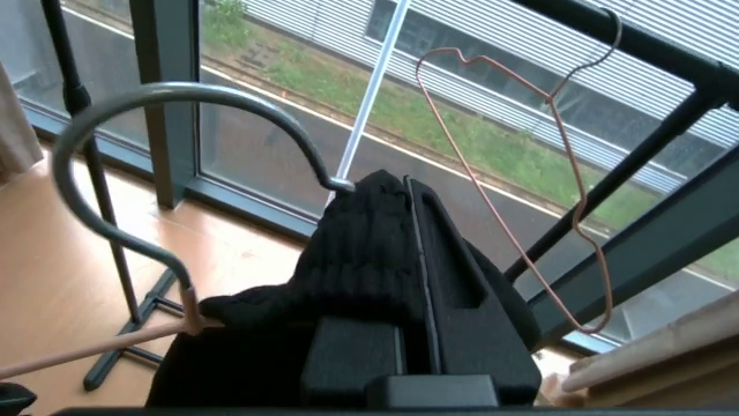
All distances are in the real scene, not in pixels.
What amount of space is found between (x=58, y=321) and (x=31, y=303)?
3.75 inches

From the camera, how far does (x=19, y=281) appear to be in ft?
3.49

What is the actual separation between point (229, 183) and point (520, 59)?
1092mm

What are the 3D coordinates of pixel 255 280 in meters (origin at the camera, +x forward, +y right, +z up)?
(1.299, -0.385, -0.262)

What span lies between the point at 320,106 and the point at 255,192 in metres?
0.50

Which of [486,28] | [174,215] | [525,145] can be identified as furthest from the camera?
[174,215]

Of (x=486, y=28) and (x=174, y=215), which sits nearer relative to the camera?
(x=486, y=28)

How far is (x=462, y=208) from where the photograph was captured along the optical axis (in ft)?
4.20

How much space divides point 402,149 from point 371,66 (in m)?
0.28

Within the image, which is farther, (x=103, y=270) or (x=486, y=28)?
(x=103, y=270)

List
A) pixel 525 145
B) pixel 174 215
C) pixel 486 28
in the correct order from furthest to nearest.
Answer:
1. pixel 174 215
2. pixel 525 145
3. pixel 486 28

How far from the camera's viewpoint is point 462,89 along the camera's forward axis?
3.167 feet

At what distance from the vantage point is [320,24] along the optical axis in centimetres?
94.0

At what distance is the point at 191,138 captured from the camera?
1.29m

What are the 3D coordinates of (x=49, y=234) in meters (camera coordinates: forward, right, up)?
(1.171, -1.007, -0.093)

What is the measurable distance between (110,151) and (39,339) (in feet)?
2.21

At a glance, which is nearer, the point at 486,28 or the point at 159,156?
the point at 486,28

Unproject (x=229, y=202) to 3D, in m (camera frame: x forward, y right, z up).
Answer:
(1.399, -0.514, 0.009)

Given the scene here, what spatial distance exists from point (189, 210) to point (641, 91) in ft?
4.64

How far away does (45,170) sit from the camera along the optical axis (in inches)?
51.51

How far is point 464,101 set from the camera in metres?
0.99

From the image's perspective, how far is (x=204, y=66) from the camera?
3.682 feet

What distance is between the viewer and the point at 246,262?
132.4 cm
